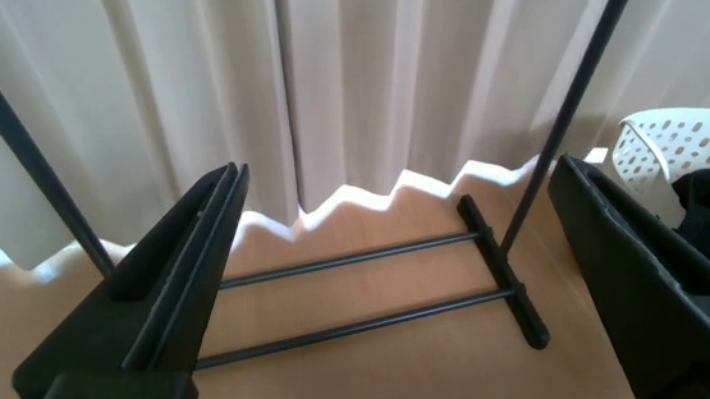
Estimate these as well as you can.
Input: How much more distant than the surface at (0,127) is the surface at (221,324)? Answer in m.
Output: 0.437m
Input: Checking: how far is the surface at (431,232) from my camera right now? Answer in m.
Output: 1.077m
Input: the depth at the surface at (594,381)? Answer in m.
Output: 0.816m
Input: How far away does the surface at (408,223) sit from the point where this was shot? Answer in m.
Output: 1.097m
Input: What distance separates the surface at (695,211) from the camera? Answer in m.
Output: 0.631m
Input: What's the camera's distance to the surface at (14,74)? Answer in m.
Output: 0.675m
